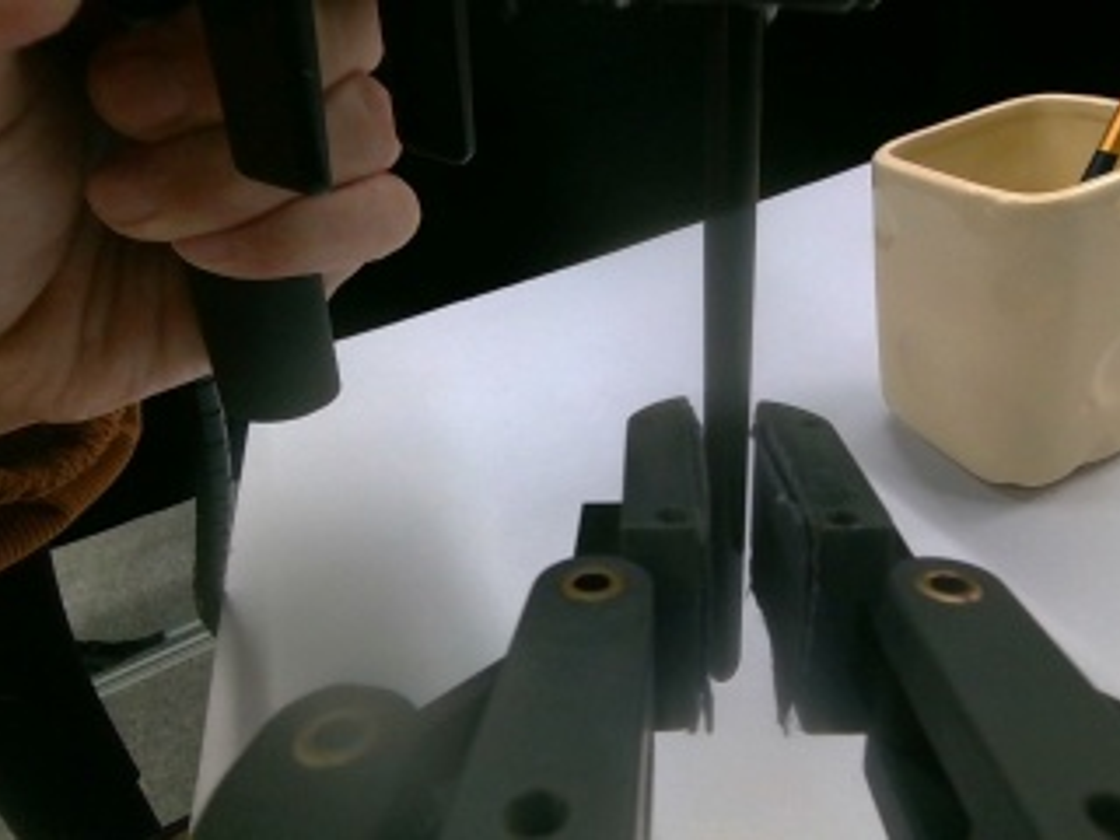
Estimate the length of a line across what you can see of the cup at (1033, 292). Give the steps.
True size ≈ 13.8 cm
Edges: (1009, 480), (1060, 95)
Size in the image = √((1060 - 1009)² + (480 - 95)²) = 388 px
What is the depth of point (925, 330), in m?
0.26
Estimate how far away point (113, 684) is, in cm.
138.6
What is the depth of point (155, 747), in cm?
124.7
